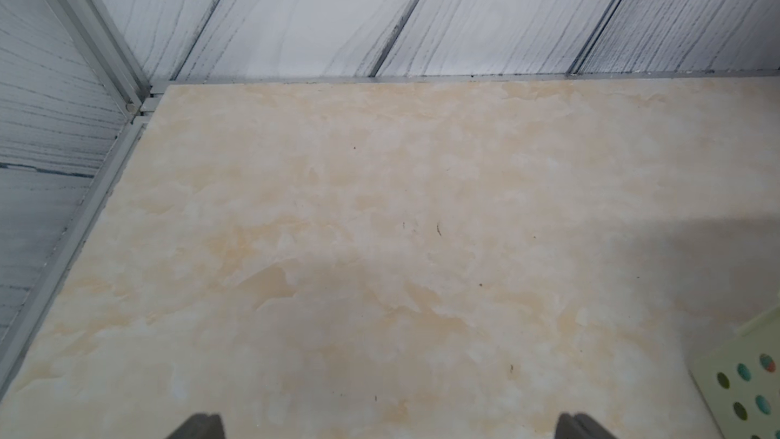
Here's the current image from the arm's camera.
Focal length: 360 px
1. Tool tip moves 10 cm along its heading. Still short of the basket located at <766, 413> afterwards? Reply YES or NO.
NO.
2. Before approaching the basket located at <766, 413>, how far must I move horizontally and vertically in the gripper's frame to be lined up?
Right 19.3 cm, down 7.4 cm.
